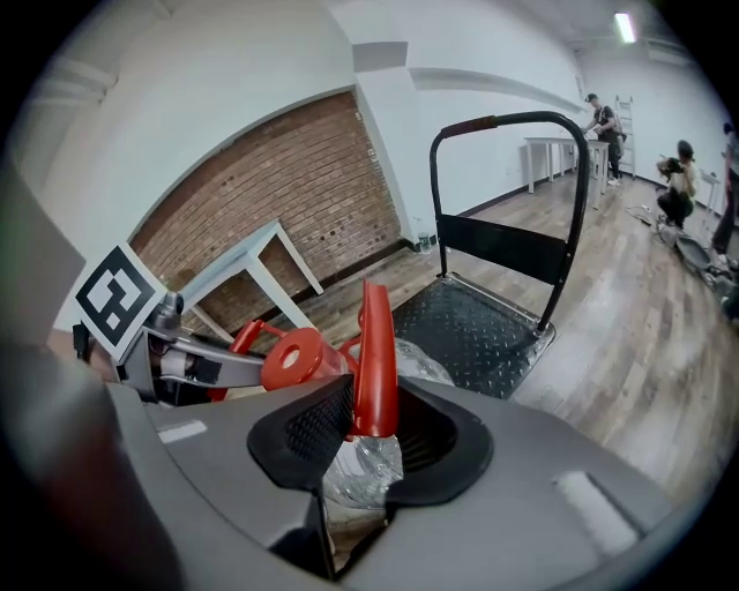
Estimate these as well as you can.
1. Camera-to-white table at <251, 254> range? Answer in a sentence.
From the lens, the white table at <251, 254> is about 57 cm away.
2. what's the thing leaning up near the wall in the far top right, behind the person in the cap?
it's a ladder standing against the back wall.
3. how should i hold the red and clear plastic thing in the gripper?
grip it firmly by the red part but don't squeeze too hard, since the clear plastic could crack or bend.
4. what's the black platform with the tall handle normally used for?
moving heavy loads around
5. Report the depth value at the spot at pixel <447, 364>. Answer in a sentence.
From where the picture was taken, the spot at pixel <447, 364> is about 54 cm away.
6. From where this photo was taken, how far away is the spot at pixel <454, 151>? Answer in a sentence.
In this image, the depth of the spot at pixel <454, 151> is roughly 125 cm.
